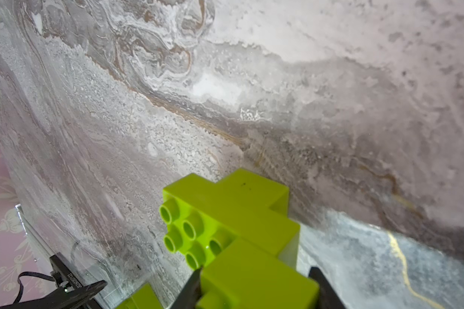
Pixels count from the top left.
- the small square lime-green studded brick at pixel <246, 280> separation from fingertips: 2.1cm
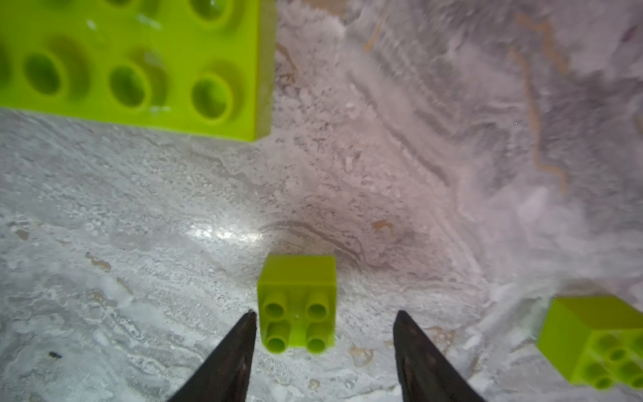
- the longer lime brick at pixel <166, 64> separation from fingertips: 9.6cm
